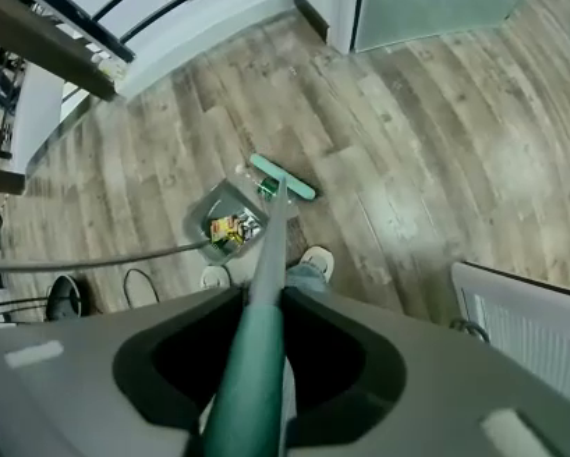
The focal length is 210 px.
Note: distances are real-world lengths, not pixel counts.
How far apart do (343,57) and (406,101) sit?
292 mm

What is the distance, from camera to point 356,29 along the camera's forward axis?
0.51 m

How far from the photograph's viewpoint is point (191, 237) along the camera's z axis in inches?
30.14

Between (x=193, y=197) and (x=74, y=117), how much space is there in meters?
1.15

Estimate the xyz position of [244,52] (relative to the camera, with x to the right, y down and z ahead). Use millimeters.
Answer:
(-161, -739, 689)

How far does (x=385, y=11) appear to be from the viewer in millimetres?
436

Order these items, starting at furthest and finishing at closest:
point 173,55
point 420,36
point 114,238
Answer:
point 114,238 > point 173,55 > point 420,36

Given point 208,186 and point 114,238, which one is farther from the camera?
point 114,238

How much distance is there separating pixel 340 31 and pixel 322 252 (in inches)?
30.78

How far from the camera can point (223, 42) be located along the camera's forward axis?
696mm

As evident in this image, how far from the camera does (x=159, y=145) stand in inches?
30.17

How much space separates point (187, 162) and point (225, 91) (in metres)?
0.33

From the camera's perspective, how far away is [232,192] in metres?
0.73

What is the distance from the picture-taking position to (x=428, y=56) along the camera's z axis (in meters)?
0.59

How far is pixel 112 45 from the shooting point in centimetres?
53.0

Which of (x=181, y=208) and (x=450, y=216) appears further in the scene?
(x=181, y=208)

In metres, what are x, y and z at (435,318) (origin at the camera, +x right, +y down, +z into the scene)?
(0.528, 0.333, 0.664)

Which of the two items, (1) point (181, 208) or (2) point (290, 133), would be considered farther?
(1) point (181, 208)

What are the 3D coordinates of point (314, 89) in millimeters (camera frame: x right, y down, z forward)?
(117, -501, 666)

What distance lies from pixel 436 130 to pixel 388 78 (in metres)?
0.26

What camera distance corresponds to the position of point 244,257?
2.428ft

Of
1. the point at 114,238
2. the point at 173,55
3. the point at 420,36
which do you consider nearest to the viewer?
the point at 420,36

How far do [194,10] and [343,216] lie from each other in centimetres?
114.3
